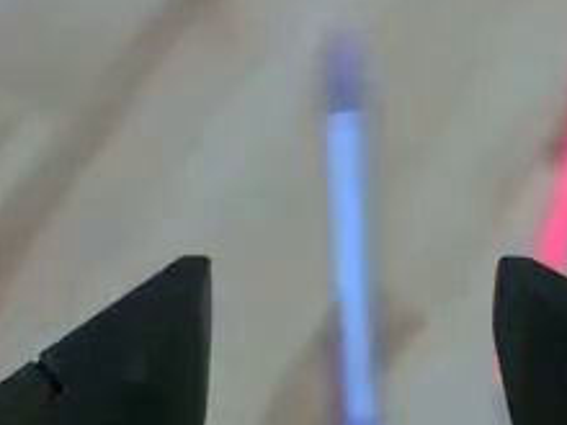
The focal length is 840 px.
Prompt: Estimate how far point (52, 60) lies from point (436, 202) in the physical scene.
1: 0.125 meters
2: 0.336 meters
3: 0.205 meters
4: 0.552 meters
Response: 1

Prompt: the depth at point (271, 70)?
1: 0.147 meters
2: 0.056 meters
3: 0.090 meters
4: 0.239 meters
Response: 4

Prompt: Find the real distance, not the image one, between point (248, 179) and point (228, 119). Report lengths in meters.
Response: 0.018 meters.

Prompt: Quick one: depth of point (436, 202)?
1: 0.040 meters
2: 0.075 meters
3: 0.141 meters
4: 0.265 meters
Response: 4

Prompt: How far off is point (542, 289) from whoever took this picture?
1: 0.056 meters
2: 0.160 meters
3: 0.095 meters
4: 0.269 meters
Response: 3

Prompt: From where the camera stands, is point (52, 60) or point (318, 160) closer?
1: point (52, 60)
2: point (318, 160)
Response: 1

Prompt: At what distance from the camera does point (228, 119) appear?
1: 0.437 meters
2: 0.234 meters
3: 0.067 meters
4: 0.126 meters
Response: 2

